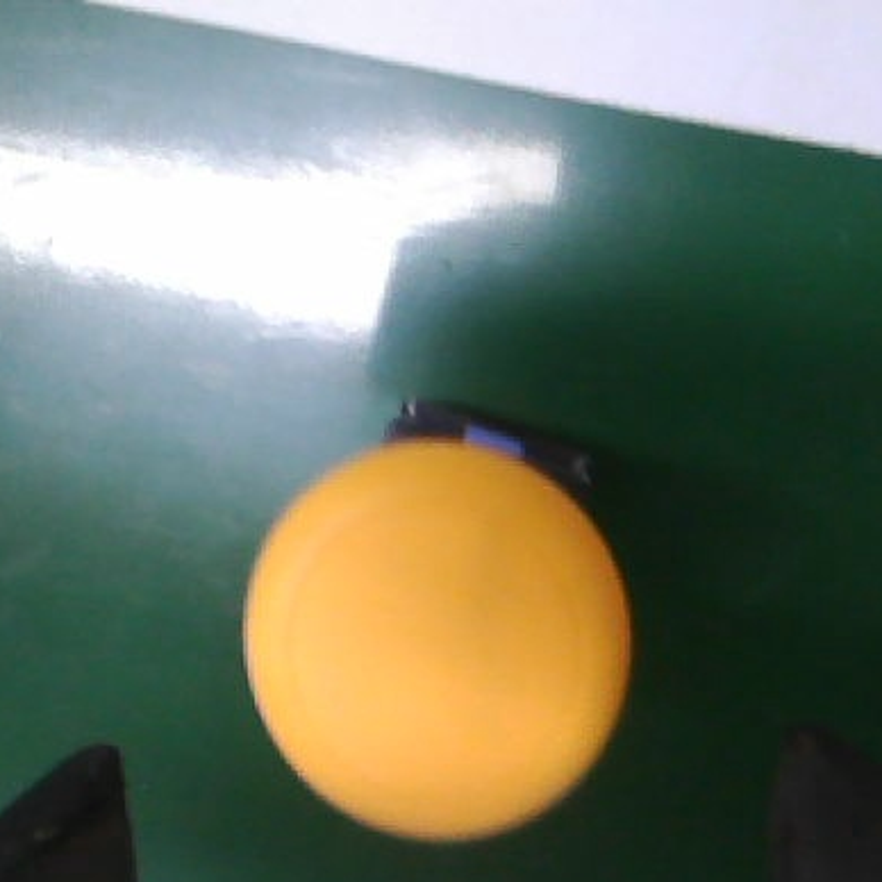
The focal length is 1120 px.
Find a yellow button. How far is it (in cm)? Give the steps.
Pixel: (439, 608)
Edge pixels: (436, 442), (436, 837)
Span in the image = 837 - 442 = 395 px
True span ≈ 4.3 cm
Depth = focal length * true span / span in the image = 1120 * 4.3 / 395 = 12.2 cm
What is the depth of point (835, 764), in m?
0.103
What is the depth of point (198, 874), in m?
0.193
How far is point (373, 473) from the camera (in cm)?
12.2
